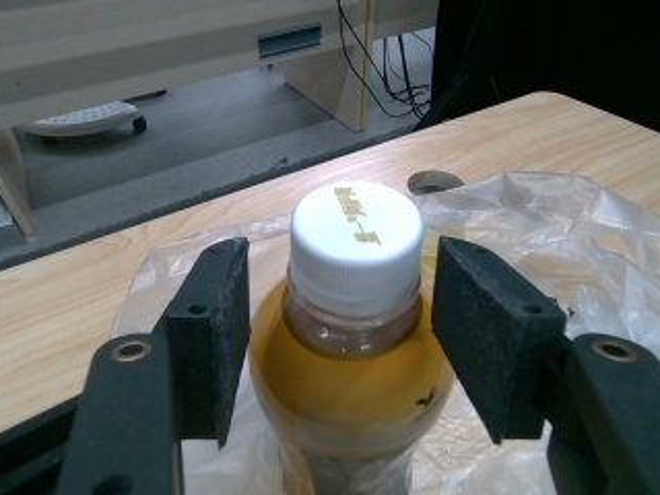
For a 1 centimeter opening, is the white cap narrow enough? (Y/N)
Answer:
N
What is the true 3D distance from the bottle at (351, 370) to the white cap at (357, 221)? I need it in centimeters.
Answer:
3.0
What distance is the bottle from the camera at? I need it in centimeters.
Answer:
8.9
